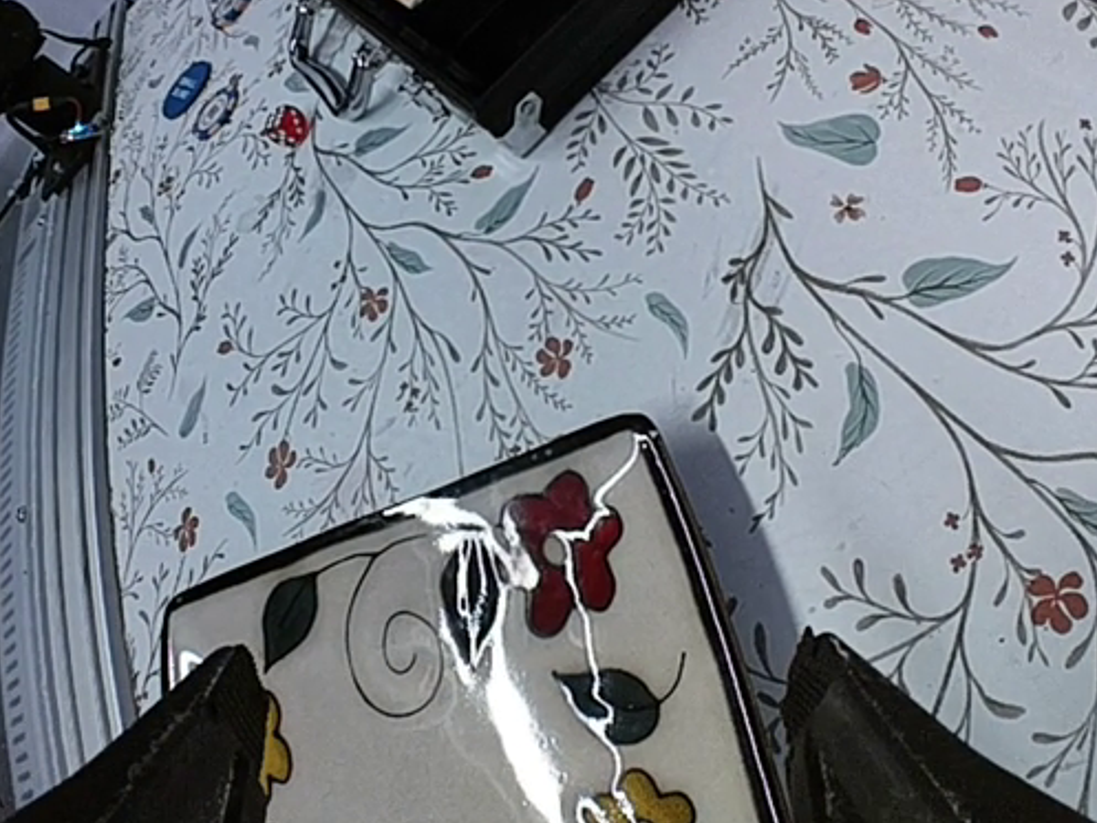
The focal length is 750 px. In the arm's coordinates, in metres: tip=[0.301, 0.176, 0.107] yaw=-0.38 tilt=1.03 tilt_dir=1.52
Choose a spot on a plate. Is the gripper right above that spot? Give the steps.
Plate: pixel (499, 658)
Where the gripper would land: (701, 676)
Error right in the picture: about -0.059 m
Error up in the picture: about 0.009 m
Picture right, in the arm's axes = (cos(yaw), sin(yaw)) = (cos(-0.38), sin(-0.38)) = (0.929, -0.371)
Picture up, in the arm's axes = (-sin(yaw), cos(yaw)) = (0.371, 0.929)
Move = error right * picture right + error up * picture up = -0.059 * (0.929, -0.371) + 0.009 * (0.371, 0.929) = (-0.051, 0.030) m
Goal = tip + move = (0.301, 0.176) + (-0.051, 0.030) = (0.250, 0.206) m
Distance to move = sqrt((-0.051)^2 + 0.030^2) = 0.059 m
Lined up (within 0.02 m)? 0.059 >= 0.02, so no
